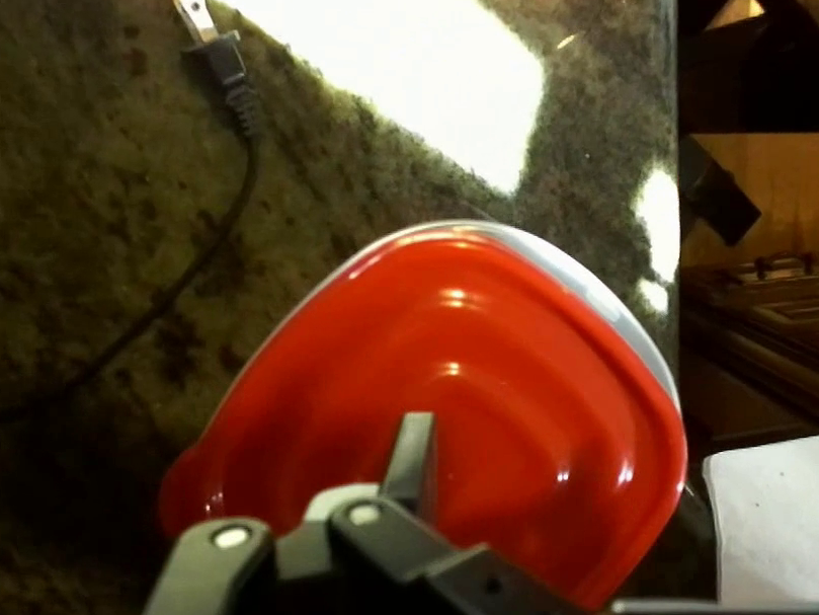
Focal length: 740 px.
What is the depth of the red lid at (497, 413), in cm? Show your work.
Real size ≈ 15.5 cm
Opposite edges: (245, 369), (685, 446)
Size in pixels = √((685 − 245)² + (446 − 369)²) = 447 px
Distance from the camera = focal length × real size / size in pixels = 740 × 15.5 / 447 = 25.7 cm
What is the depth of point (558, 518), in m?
0.274
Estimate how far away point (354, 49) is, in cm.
30.2
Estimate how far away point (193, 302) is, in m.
0.317
